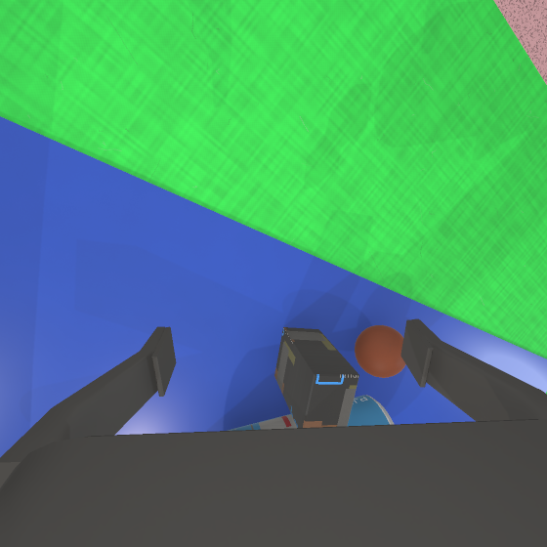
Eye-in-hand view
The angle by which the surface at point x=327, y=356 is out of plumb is 0 deg.
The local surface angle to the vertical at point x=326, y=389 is 90 deg.
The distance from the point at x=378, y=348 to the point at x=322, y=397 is 0.066 meters.
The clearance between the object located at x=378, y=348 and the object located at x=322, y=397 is 0.026 meters.
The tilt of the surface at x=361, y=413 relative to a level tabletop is 81 deg.
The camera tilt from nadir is 20 deg.
